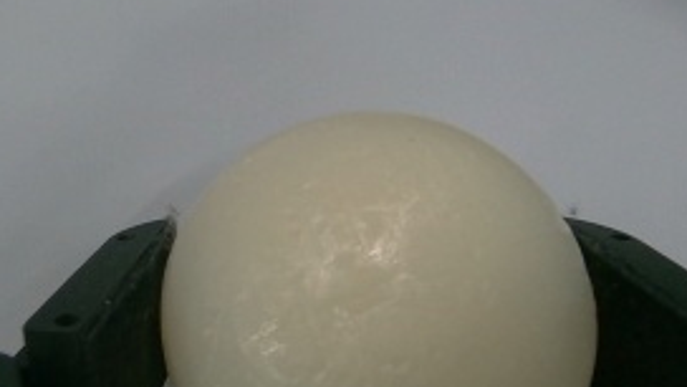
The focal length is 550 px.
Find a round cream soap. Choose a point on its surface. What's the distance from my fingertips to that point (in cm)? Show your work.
Where the fingertips would meet: at (355, 259), depth ≈ 11.4 cm
Round cream soap: at (380, 327), depth ≈ 6.7 cm
Forward = object depth − fingertip depth = 6.7 − 11.4 = -4.7 cm
Right of the fingertips ≈ -0.1 cm
Down from the fingertips ≈ 0.5 cm
Straight-line distance = √(forward² + right² + down²) = √((-4.7)² + (-0.1)² + 0.5²) = 4.7 cm
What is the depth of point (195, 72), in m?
0.136
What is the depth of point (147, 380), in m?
0.079
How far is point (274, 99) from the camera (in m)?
0.133
